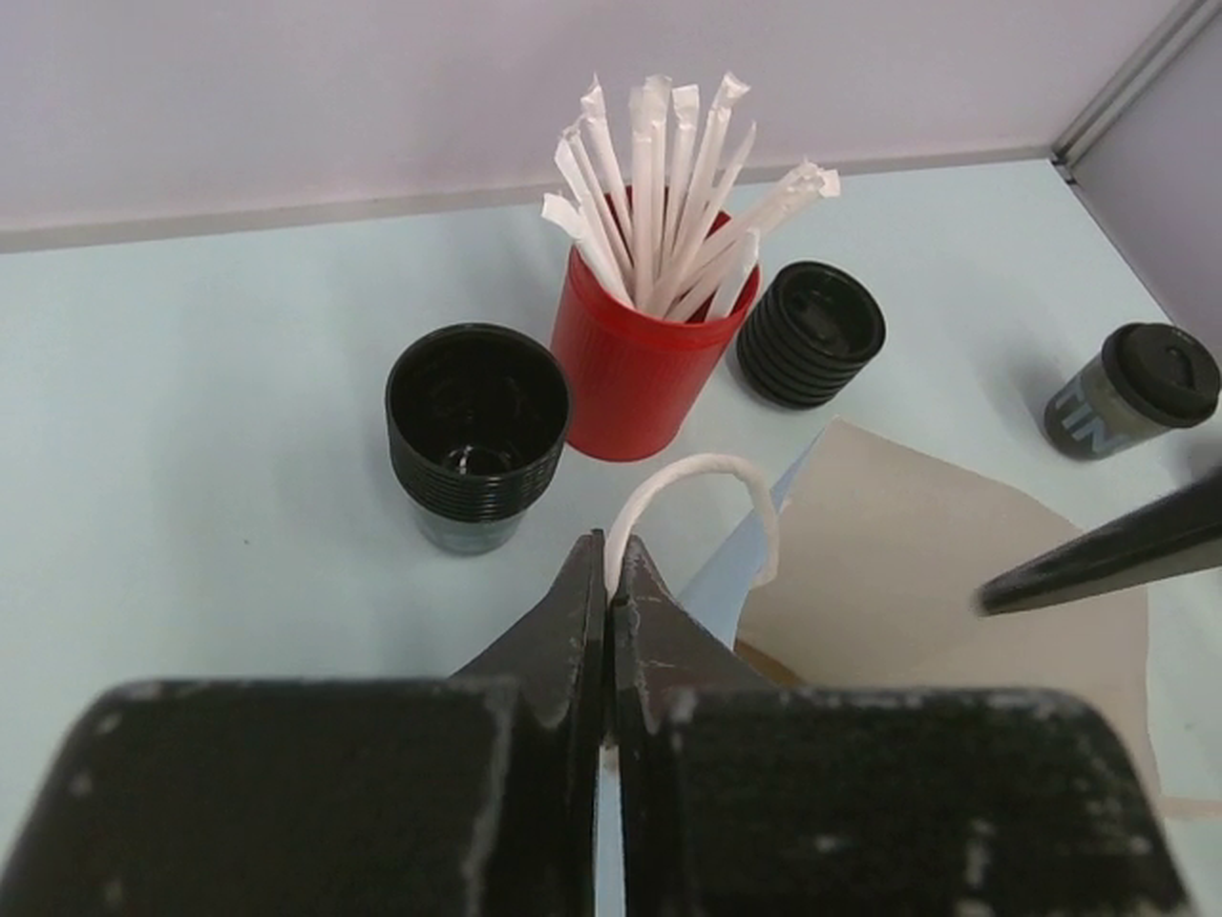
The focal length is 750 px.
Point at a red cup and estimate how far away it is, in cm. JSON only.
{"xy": [638, 371], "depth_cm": 42.7}
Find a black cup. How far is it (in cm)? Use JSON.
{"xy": [478, 392], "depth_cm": 41.4}
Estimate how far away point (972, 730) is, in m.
0.033
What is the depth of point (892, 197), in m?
0.722
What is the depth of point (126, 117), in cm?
46.4
